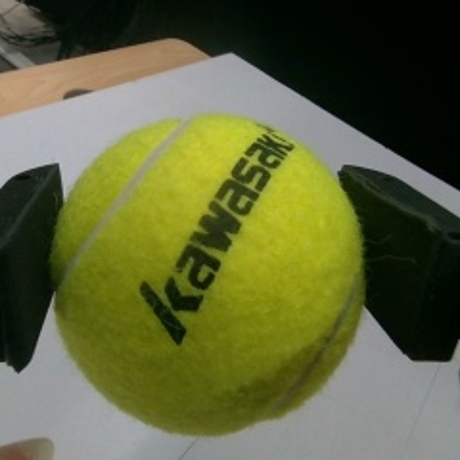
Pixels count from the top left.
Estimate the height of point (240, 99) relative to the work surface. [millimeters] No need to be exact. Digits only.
0

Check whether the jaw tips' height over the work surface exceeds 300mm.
no

